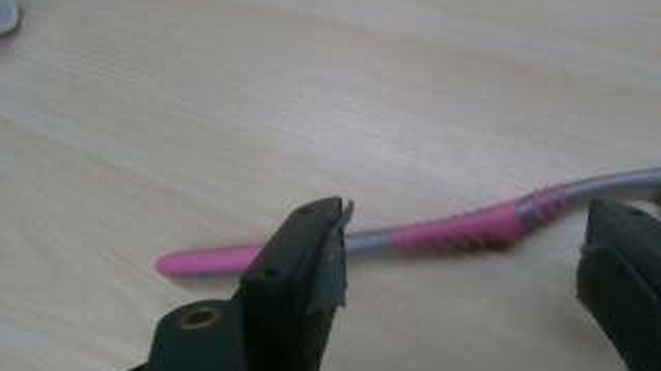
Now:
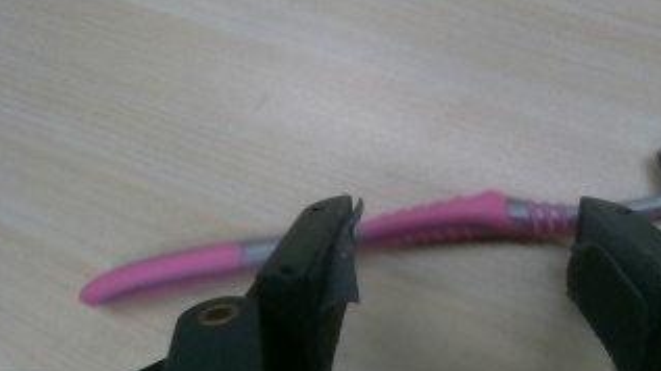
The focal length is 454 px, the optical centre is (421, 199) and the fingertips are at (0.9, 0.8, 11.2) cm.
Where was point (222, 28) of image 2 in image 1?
[277, 4]
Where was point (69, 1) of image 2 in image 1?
out of view
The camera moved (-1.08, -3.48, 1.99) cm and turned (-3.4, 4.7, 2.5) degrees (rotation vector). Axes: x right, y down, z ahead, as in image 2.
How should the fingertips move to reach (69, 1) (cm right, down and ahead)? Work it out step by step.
Same point in image 1: out of view, so can't triangulate
Estimated depth ≈ 15.1 cm
Right of the camera = (x − centre x) × depth ÷ focal length = (69 − 421) × 15.1 ÷ 454 = -11.7 cm
Down from the camera = (y − centre y) × depth ÷ focal length = (1 − 199) × 15.1 ÷ 454 = -6.6 cm
Offset = (right, down, depth) − fingertips = (-11.7, -6.6, 15.1) − (0.9, 0.8, 11.2) = (-12.6, -7.4, 3.9) cm
Between the fingers? no
